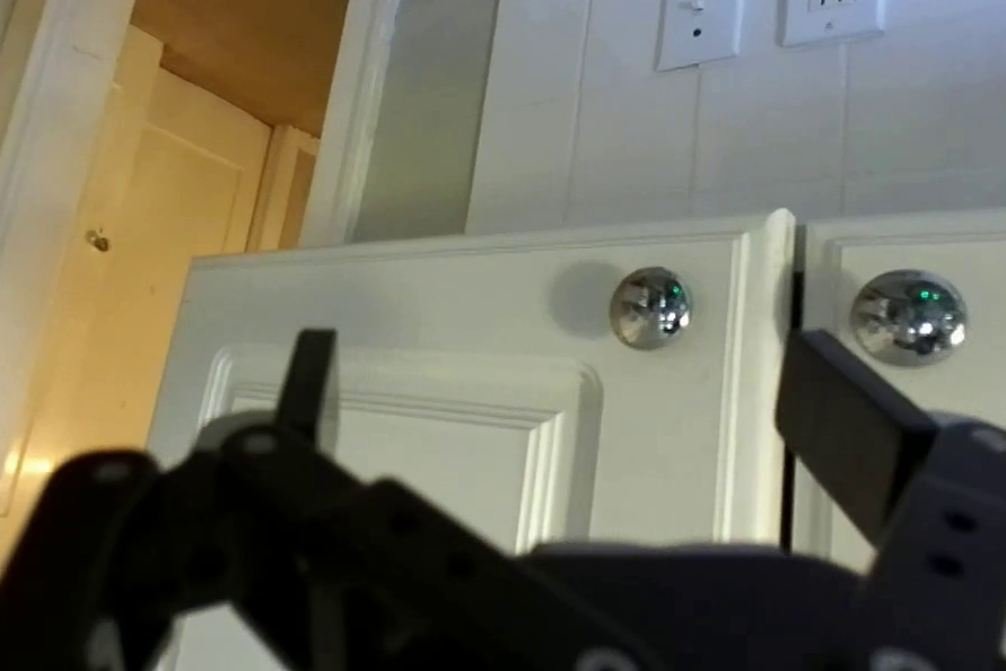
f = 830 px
Q: What gripper opening do I need for the round shiny knob located at (652, 306)?
A: 2.9 cm
Q: At what distance from the camera does the round shiny knob located at (652, 306) appear?
Options: 46.8 cm | 28.9 cm
A: 28.9 cm
